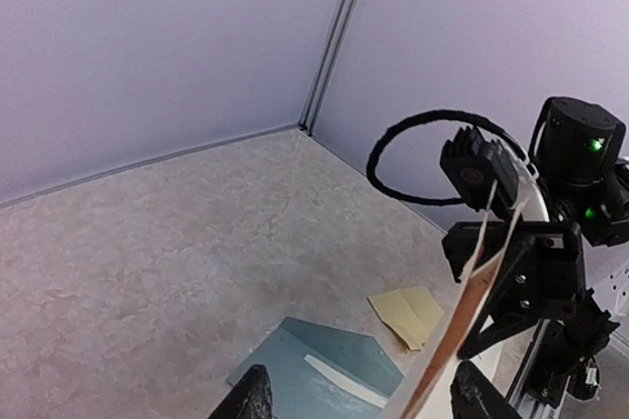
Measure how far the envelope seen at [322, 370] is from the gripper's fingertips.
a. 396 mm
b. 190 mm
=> a
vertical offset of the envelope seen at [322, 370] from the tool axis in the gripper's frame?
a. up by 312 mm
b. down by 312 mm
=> b
